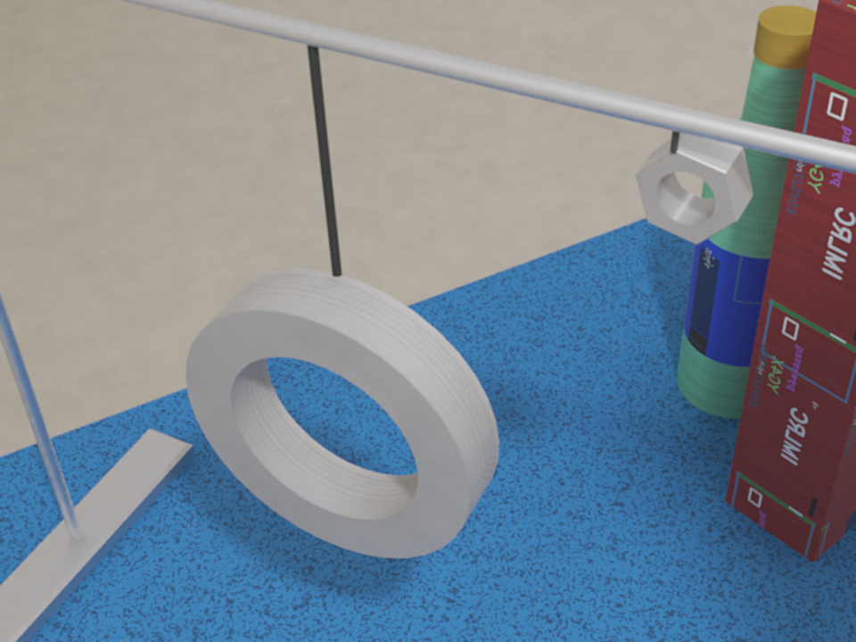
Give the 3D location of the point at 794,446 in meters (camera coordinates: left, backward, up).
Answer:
(-0.175, -0.587, -0.060)

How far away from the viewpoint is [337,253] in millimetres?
405

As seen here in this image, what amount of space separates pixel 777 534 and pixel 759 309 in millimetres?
116

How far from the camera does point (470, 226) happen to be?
2290 millimetres

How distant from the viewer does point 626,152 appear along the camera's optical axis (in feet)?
8.068

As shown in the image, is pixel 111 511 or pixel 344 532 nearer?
pixel 344 532

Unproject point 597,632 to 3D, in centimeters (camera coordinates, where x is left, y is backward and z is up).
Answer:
(-8.2, -59.1, -15.0)

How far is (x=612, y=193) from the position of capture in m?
2.352

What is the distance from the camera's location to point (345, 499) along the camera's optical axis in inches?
18.19

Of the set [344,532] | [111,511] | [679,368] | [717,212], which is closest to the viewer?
[717,212]

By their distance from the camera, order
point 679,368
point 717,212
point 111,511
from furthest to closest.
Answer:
point 679,368 > point 111,511 > point 717,212

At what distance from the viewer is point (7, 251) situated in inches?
89.77

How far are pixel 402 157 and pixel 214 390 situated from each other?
2.060m

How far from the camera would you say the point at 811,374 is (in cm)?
55.6

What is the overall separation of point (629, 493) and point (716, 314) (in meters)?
0.106

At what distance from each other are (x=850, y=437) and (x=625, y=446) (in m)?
0.149

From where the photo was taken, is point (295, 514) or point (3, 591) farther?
point (3, 591)

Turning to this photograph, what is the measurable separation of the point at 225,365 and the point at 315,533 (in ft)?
0.271

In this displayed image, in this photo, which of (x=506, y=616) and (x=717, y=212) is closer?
(x=717, y=212)

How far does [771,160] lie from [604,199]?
1.760 meters

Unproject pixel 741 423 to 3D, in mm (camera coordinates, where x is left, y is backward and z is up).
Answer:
(-155, -609, -51)

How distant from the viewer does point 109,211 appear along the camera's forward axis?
93.14 inches

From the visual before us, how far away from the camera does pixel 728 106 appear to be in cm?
257.5
